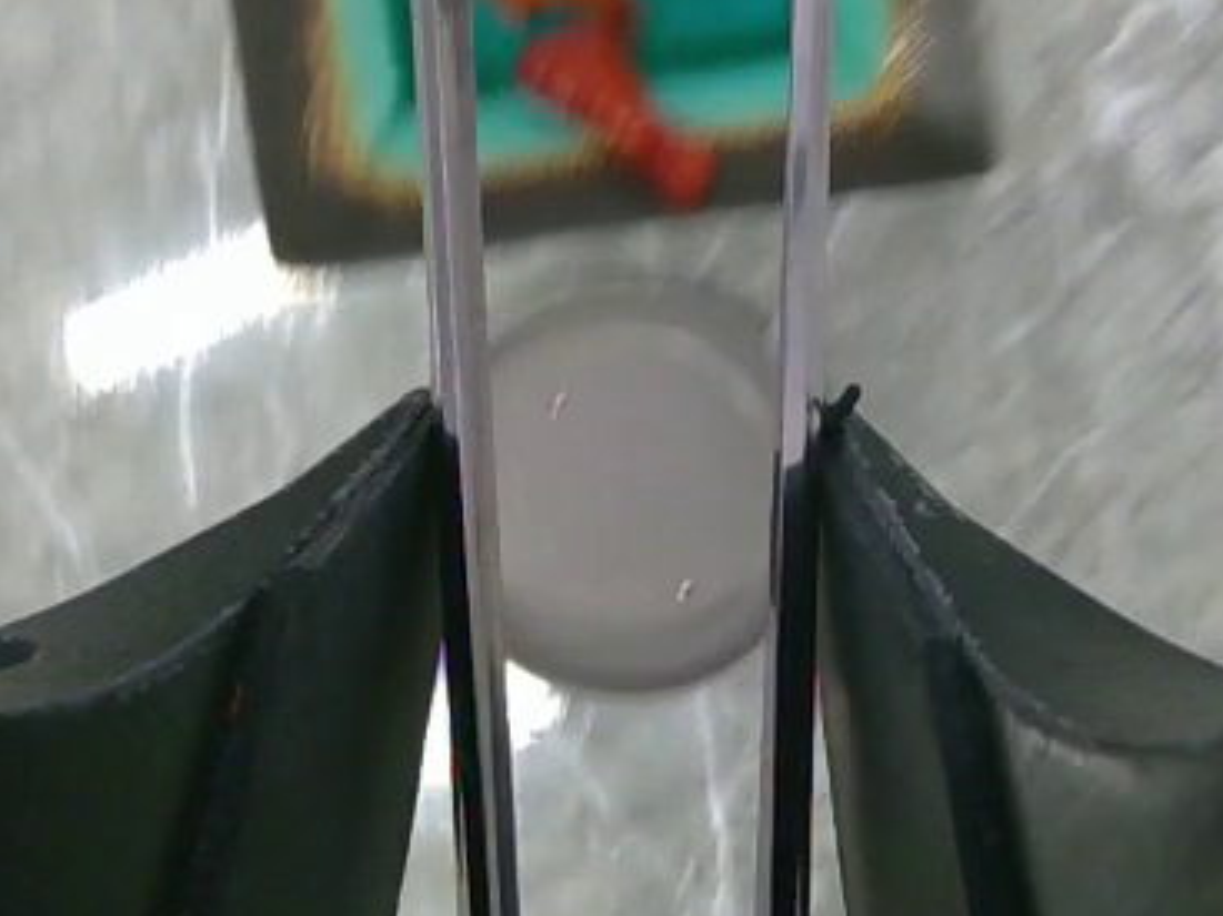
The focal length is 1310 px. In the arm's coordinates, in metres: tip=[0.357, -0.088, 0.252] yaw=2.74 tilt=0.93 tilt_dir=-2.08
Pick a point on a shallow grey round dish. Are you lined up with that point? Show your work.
Shallow grey round dish: pixel (628, 391)
Spot straight below the gripper: (564, 362)
Gap right in the picture ≈ 0.019 m
Gap up in the picture ≈ -0.008 m
Picture right, in the arm's axes = (cos(yaw), sin(yaw)) = (cos(2.74), sin(2.74)) = (-0.920, 0.391)
Picture up, in the arm's axes = (-sin(yaw), cos(yaw)) = (-0.391, -0.920)
Move = gap right × picture right + gap up × picture up = 0.019 × (-0.920, 0.391) + (-0.008) × (-0.391, -0.920) = (-0.014, 0.015) m
Goal = tip + move = (0.357, -0.088) + (-0.014, 0.015) = (0.343, -0.073) m
Distance to move = √((-0.014)² + 0.015²) = 0.021 m
Lined up (within 0.02 m)? 0.021 ≥ 0.02, so no
